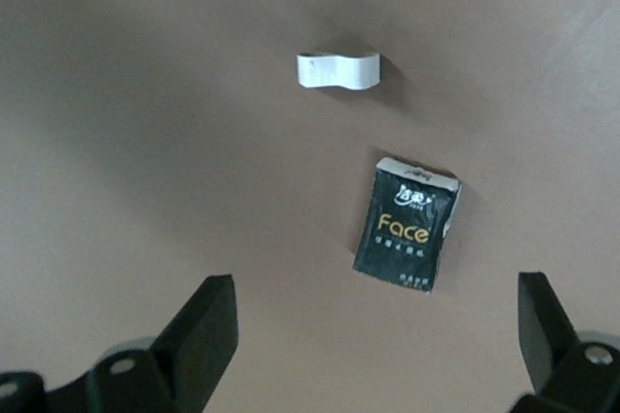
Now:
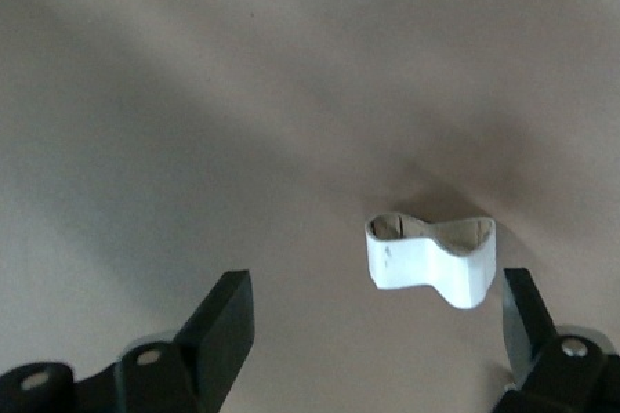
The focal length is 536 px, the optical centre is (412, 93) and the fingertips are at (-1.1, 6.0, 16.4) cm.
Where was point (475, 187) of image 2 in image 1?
[368, 34]
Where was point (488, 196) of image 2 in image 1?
[376, 39]
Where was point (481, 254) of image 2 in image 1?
[369, 59]
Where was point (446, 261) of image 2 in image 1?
[347, 62]
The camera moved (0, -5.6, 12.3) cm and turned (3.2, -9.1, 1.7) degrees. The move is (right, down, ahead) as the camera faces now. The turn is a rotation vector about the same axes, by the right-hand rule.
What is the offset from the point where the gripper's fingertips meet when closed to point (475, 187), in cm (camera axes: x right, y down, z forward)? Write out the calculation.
Match in image 1: (368, 34)
Lens distortion: small
Without the rotation = (368, 34) rotated by (-3.2, 9.1, -1.7) degrees = (452, 64)
Disparity in y = 64 − 187 = -123 px
Pixels from centre = 64 − 93 = -29 px
Depth = (focal length × move down − pixels from centre × move ahead) ÷ disparity = (536 × (-5.6) − (-29) × 12.3) ÷ (-123) = (-3001.6 − (-356.7)) ÷ (-123) = -2644.9 ÷ (-123) = 21.5 cm
Right of the camera = (x − centre x) × depth ÷ focal length = (475 − 412) × 21.5 ÷ 536 = 2.5 cm
Down from the camera = (y − centre y) × depth ÷ focal length = (187 − 93) × 21.5 ÷ 536 = 3.8 cm
From the fingertips = (right, down, depth) − fingertips = (2.5, 3.8, 21.5) − (-1.1, 6.0, 16.4) = (3.6, -2.2, 5.1) cm
Between the fingers? no
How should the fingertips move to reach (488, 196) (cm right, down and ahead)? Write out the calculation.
Match in image 1: (376, 39)
Lens distortion: small
Without the rotation = (376, 39) rotated by (-3.2, 9.1, -1.7) degrees = (460, 69)
Disparity in y = 69 − 196 = -127 px
Pixels from centre = 69 − 93 = -24 px
Depth = (focal length × move down − pixels from centre × move ahead) ÷ disparity = (536 × (-5.6) − (-24) × 12.3) ÷ (-127) = (-3001.6 − (-295.2)) ÷ (-127) = -2706.4 ÷ (-127) = 21.3 cm
Right of the camera = (x − centre x) × depth ÷ focal length = (488 − 412) × 21.3 ÷ 536 = 3.0 cm
Down from the camera = (y − centre y) × depth ÷ focal length = (196 − 93) × 21.3 ÷ 536 = 4.1 cm
From the fingertips = (right, down, depth) − fingertips = (3.0, 4.1, 21.3) − (-1.1, 6.0, 16.4) = (4.1, -1.9, 4.9) cm
Between the fingers? no
